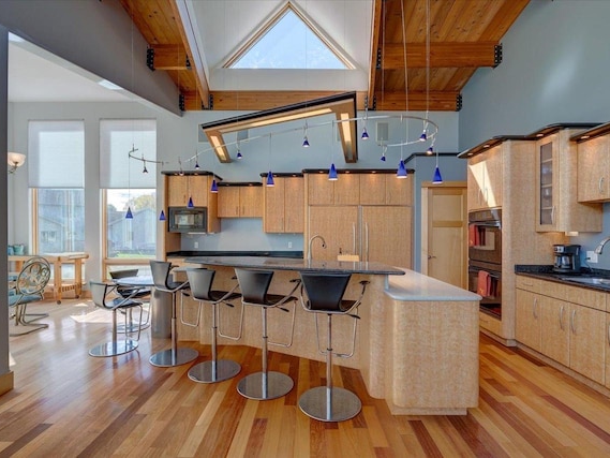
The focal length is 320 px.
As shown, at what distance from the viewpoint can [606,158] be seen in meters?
3.00

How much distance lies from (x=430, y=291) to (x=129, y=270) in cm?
391

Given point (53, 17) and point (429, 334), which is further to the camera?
point (53, 17)

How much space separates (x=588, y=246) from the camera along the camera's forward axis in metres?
3.43

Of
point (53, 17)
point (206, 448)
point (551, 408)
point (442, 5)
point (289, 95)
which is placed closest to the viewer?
point (206, 448)

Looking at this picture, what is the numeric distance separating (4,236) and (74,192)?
441 centimetres

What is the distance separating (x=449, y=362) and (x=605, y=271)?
7.23 feet

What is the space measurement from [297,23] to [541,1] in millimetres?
3630

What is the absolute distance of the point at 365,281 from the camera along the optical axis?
2.65 m

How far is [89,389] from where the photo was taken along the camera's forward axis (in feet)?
8.99

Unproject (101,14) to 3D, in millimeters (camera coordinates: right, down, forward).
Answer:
(-2506, -2637, 3933)

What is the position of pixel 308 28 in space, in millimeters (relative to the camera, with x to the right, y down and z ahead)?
(56, -3605, 5794)

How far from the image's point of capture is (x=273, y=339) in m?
3.52

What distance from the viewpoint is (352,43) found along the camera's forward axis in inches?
225

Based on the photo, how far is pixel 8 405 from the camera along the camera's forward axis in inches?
97.7

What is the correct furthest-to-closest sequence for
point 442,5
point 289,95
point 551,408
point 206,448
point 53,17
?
point 289,95 > point 442,5 > point 53,17 > point 551,408 > point 206,448

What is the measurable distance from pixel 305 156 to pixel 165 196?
2687 millimetres

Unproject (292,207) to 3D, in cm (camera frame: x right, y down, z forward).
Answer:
(-24, -39, 584)

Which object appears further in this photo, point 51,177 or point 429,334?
point 51,177

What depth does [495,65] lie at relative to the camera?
197 inches

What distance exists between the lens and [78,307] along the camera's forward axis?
5652 mm

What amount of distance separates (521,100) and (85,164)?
7623 mm
